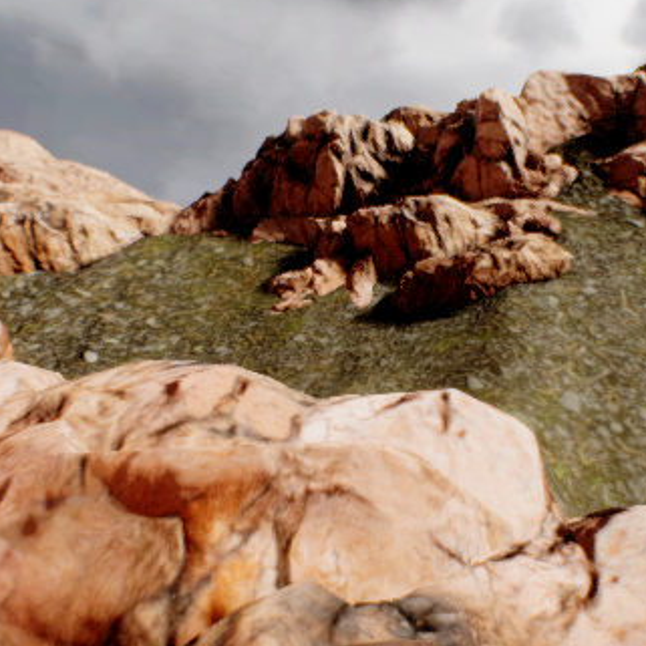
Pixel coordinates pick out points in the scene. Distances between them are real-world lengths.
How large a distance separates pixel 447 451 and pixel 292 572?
17.6 feet

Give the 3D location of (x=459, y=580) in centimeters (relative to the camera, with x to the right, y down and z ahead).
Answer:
(216, 401, 978)

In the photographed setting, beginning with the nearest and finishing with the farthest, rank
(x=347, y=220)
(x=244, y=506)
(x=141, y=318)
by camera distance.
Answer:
(x=244, y=506)
(x=141, y=318)
(x=347, y=220)

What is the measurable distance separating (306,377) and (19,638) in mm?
27351

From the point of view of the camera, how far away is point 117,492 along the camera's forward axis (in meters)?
8.97

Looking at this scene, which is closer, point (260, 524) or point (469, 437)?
point (260, 524)

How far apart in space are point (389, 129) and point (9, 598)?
57.3 meters

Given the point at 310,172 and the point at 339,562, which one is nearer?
the point at 339,562

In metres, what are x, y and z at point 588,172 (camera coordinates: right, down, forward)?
(22.19, -12.47, 52.27)

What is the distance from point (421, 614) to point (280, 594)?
6.97 feet

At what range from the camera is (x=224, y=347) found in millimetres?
41538

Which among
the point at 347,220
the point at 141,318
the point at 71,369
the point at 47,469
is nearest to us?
the point at 47,469

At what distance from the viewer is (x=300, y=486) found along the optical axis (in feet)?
29.0

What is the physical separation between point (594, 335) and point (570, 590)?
27.3m

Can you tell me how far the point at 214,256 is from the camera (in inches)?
2167

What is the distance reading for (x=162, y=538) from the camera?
26.7 feet

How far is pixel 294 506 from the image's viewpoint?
8781mm

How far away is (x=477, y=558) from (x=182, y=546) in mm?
5107

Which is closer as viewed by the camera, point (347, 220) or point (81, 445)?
point (81, 445)

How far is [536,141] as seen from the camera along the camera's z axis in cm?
5633

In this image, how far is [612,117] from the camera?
57.0 m

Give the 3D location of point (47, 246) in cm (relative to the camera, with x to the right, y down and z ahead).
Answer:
(-2199, -609, 5396)

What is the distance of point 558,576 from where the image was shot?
1017 centimetres
